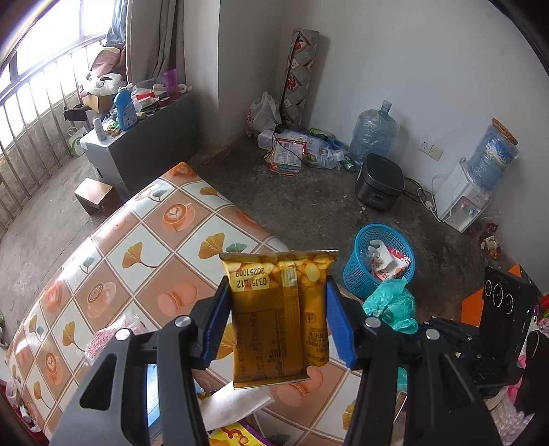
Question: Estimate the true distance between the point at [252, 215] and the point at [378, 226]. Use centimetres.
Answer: Approx. 55.3 centimetres.

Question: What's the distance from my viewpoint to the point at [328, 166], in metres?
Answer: Approx. 1.209 metres.

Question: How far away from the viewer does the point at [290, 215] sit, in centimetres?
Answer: Approx. 98.6 centimetres.

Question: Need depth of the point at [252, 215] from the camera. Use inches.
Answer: Approx. 38.0 inches.

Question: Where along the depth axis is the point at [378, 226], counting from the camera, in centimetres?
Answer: Approx. 72.2 centimetres.

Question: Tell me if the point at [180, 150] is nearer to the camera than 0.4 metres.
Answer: No.

